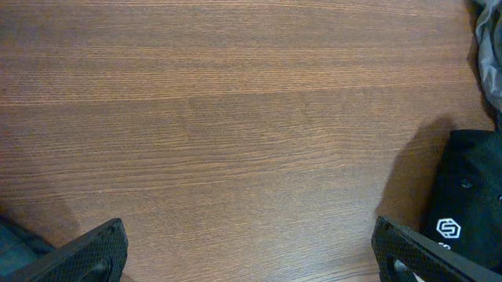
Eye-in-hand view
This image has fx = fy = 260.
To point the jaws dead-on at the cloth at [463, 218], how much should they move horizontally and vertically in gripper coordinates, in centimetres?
right 26.5 cm, down 15.3 cm
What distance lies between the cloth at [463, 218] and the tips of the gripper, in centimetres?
approx 35.0 cm
